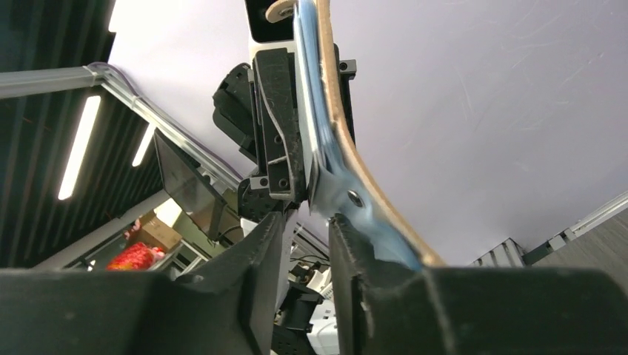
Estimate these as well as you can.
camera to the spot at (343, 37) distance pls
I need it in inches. Approx. 22.7 inches
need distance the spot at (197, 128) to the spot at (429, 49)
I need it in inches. Approx. 20.1 inches
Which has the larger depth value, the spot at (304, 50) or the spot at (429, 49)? The spot at (429, 49)
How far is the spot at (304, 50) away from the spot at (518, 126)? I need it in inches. Approx. 22.6 inches
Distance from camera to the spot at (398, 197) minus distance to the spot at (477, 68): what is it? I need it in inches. Approx. 5.4 inches
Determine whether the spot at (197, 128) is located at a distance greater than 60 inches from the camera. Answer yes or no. No
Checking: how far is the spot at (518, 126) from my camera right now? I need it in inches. Approx. 21.8 inches
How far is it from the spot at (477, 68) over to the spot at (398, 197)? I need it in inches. Approx. 11.1 inches
